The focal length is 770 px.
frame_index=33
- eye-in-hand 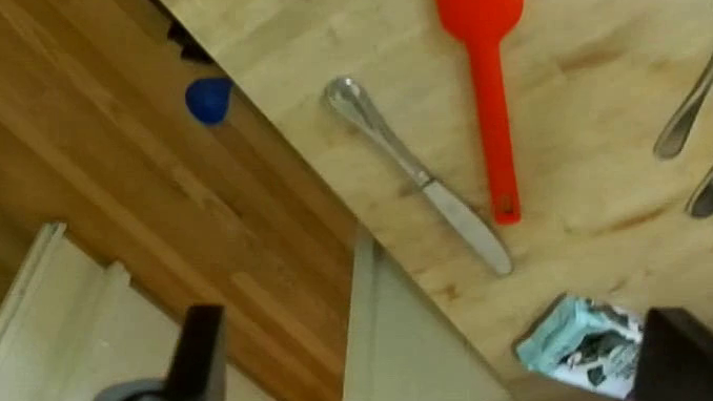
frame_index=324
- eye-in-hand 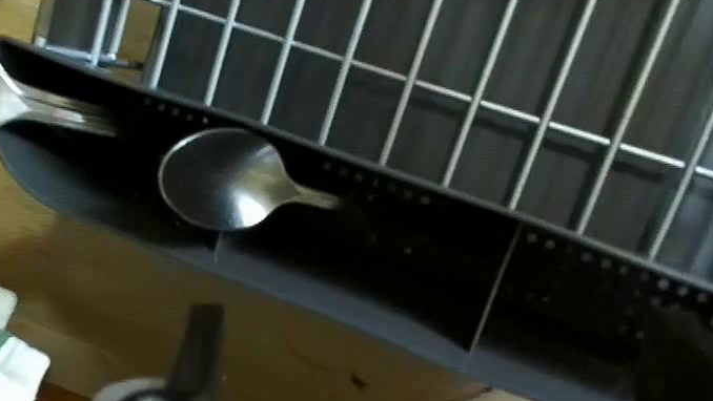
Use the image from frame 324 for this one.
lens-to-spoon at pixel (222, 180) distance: 259 mm
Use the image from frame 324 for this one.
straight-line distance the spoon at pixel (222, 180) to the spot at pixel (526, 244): 103 mm
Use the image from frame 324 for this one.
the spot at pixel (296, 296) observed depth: 264 mm
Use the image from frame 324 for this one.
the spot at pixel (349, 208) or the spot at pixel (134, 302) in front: The spot at pixel (349, 208)
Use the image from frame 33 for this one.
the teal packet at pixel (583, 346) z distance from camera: 708 mm
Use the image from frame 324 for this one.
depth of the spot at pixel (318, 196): 285 mm
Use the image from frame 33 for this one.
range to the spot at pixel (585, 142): 612 mm
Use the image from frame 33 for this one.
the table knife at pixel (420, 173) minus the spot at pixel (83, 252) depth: -1351 mm
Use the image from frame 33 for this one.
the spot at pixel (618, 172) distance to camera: 628 mm
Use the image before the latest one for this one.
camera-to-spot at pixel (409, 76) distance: 578 mm
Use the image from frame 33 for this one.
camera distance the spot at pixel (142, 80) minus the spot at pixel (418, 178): 1017 mm
